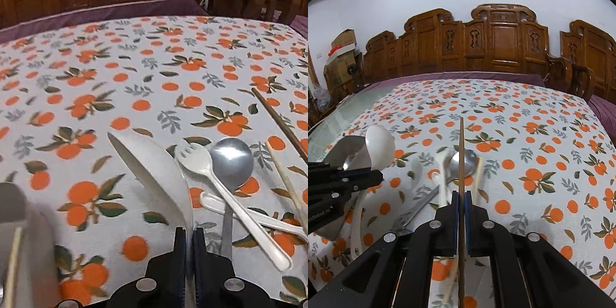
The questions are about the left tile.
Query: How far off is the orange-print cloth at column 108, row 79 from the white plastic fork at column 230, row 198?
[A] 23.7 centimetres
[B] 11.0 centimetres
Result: A
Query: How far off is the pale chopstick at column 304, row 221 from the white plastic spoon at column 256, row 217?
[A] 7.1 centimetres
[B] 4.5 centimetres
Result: B
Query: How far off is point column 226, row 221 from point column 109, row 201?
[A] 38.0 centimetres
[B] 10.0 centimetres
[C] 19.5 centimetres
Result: B
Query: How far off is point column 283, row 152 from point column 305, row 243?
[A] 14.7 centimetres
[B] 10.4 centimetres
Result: B
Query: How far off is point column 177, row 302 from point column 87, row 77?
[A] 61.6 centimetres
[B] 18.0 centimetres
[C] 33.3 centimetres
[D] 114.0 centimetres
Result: C
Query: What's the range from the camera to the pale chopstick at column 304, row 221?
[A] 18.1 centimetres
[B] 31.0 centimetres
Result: A
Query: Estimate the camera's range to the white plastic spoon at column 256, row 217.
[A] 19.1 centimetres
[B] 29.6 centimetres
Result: A
